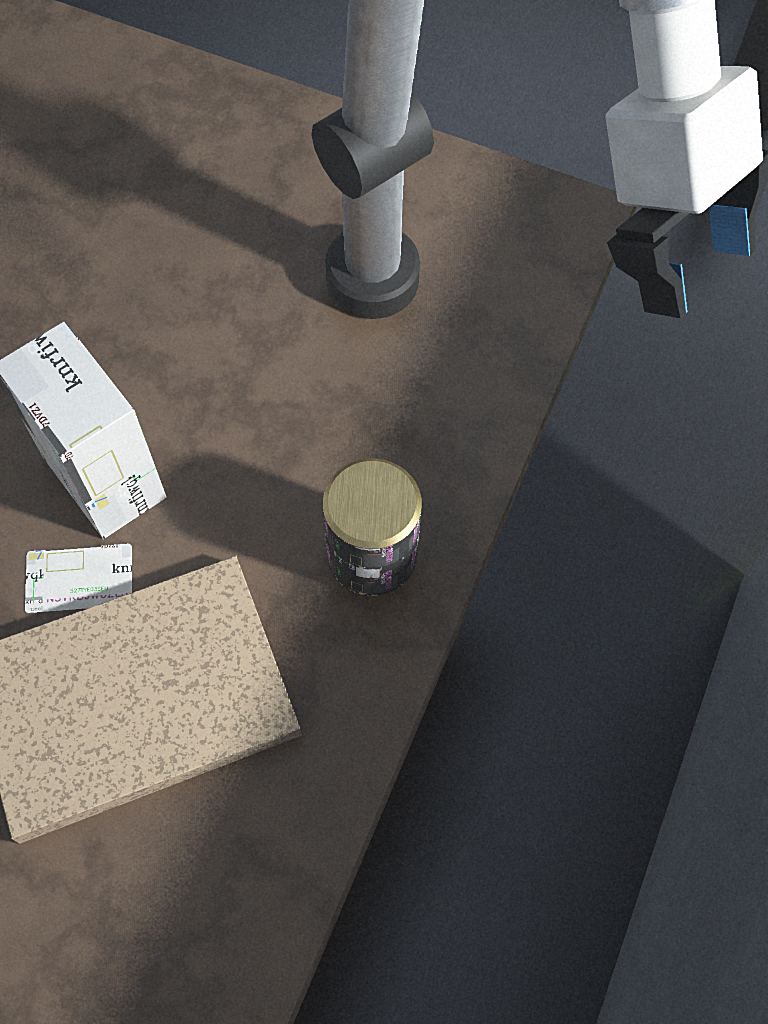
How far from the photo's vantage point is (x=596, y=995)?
155.3 cm

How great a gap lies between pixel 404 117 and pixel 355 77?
0.061 meters

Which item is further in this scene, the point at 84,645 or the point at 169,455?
the point at 169,455

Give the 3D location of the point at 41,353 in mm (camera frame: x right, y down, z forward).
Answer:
(-254, -118, 910)

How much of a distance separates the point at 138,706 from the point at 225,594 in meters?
0.110

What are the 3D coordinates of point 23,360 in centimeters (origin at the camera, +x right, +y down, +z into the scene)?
(-26.7, -11.2, 90.8)

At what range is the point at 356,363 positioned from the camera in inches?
42.82

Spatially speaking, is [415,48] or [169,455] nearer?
[415,48]

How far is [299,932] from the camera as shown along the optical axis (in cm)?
89.4

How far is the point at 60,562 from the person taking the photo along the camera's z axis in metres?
1.008

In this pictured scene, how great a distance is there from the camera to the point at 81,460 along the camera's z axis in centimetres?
89.8

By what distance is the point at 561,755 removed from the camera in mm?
1676

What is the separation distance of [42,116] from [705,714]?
1.097m

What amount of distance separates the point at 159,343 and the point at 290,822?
0.439 meters

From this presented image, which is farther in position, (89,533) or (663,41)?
(89,533)

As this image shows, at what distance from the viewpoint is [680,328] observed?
6.407ft

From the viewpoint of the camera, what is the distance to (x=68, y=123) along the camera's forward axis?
119.3 cm

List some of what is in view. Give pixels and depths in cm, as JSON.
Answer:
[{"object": "card", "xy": [77, 577], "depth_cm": 100.3}, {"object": "can", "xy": [372, 526], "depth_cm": 90.5}]
